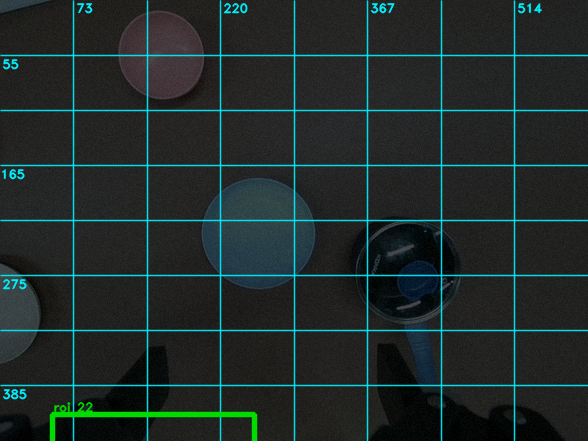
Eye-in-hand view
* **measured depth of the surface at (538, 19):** 0.597 m
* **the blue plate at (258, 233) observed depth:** 0.644 m
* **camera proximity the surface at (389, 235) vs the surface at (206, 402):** the surface at (389, 235)
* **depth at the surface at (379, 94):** 0.615 m
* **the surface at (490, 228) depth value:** 0.642 m
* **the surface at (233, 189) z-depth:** 0.619 m
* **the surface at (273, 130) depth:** 0.623 m
